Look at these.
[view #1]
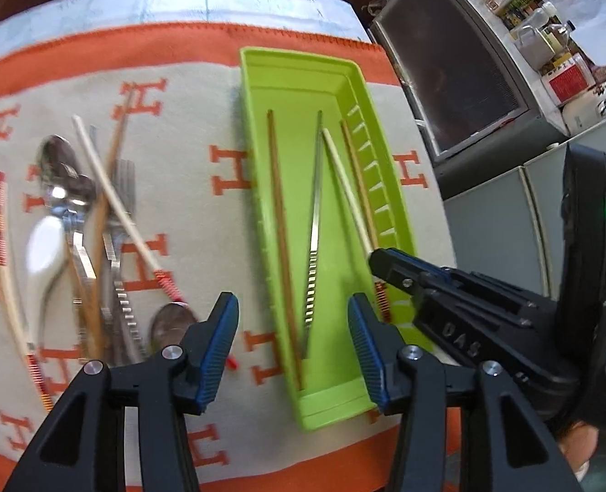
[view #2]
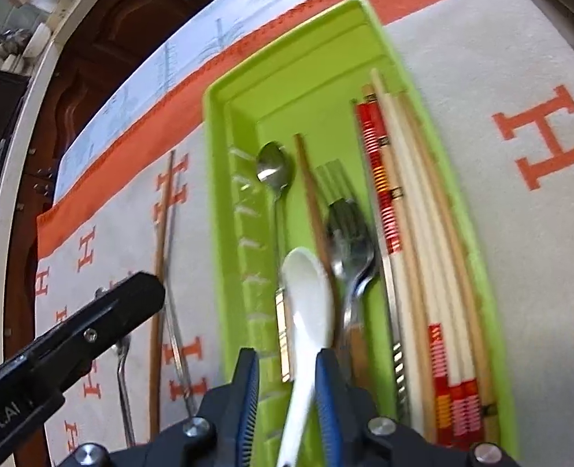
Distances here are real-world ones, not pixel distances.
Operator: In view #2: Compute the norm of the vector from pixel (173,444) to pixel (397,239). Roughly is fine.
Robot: 125 mm
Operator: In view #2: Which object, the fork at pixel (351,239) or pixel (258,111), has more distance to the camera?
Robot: pixel (258,111)
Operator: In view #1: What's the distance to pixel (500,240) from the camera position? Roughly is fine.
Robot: 492 mm
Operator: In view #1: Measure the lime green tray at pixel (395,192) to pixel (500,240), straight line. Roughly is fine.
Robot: 449 mm
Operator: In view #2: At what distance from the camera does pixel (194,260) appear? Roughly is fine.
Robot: 240 mm
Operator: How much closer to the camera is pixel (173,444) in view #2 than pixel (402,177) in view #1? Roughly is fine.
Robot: 199 mm
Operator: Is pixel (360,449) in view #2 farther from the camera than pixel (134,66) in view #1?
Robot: nope
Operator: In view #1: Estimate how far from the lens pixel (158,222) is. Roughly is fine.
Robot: 181 mm
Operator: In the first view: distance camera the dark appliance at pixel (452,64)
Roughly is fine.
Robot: 498 mm
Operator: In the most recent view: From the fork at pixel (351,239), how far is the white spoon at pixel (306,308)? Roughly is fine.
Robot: 40 mm
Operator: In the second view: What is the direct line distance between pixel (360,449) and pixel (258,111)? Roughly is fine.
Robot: 207 mm
